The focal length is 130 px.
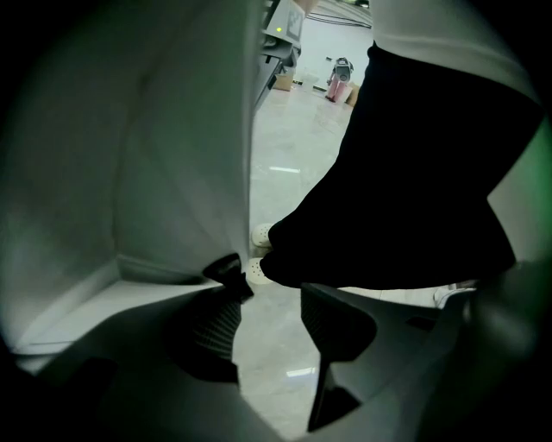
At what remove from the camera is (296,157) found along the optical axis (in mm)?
1045

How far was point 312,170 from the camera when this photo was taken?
1.016 m

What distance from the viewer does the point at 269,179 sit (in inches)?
34.83

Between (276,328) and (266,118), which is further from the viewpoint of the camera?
(266,118)

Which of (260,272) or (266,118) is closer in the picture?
(260,272)

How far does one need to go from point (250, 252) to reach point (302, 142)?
3.742 ft

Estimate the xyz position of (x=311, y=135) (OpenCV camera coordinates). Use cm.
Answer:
(41.0, -93.7, 127.0)

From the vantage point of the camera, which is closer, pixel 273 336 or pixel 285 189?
pixel 273 336

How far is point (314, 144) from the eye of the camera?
1.199 meters

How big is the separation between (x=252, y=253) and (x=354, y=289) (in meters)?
0.635

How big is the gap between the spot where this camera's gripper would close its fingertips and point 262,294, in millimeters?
557

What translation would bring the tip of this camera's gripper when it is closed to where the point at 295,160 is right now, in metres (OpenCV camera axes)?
(0.164, -0.559, 0.919)

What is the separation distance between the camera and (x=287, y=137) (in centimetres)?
115.9

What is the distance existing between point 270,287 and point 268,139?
1194mm

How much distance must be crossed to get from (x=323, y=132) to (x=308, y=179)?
947mm

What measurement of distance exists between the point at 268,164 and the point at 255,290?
0.851 meters

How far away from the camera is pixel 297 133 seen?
4.046 feet

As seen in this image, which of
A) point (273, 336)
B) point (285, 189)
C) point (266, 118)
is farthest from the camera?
point (266, 118)

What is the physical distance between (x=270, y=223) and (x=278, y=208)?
11.6 centimetres

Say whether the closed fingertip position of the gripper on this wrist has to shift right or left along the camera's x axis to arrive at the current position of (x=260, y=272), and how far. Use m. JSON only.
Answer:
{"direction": "left", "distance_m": 0.078}

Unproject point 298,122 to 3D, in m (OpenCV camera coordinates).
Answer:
(0.295, -1.207, 1.365)

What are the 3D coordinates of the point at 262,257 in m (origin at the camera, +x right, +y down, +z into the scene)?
(-0.062, 0.189, 0.635)

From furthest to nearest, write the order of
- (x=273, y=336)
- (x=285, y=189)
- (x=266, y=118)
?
(x=266, y=118), (x=285, y=189), (x=273, y=336)

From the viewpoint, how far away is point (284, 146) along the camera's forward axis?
1.087m

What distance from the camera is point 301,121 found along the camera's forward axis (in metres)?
1.391

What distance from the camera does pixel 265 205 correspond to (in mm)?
788

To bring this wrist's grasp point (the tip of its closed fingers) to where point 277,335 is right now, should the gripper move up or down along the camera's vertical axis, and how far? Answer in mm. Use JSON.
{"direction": "down", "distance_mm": 498}
